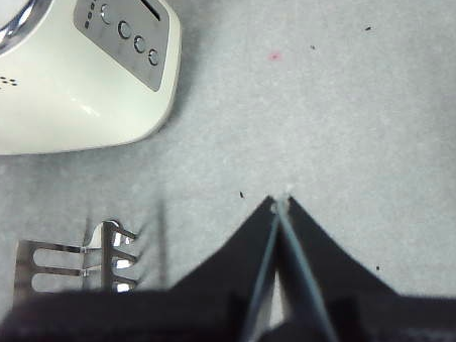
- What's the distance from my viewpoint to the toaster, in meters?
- 0.294 metres
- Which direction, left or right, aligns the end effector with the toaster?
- left
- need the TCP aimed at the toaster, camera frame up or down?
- up
